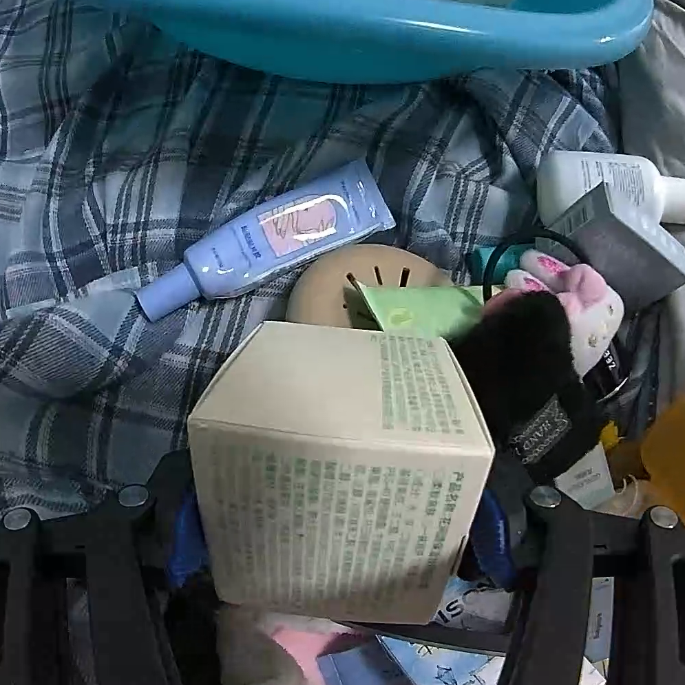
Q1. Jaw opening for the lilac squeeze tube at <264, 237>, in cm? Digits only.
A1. 2.8

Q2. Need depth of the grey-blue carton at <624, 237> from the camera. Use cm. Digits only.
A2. 13.7

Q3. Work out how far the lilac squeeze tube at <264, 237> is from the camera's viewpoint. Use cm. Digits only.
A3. 16.4

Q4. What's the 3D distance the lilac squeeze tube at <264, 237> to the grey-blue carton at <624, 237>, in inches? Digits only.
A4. 5.6

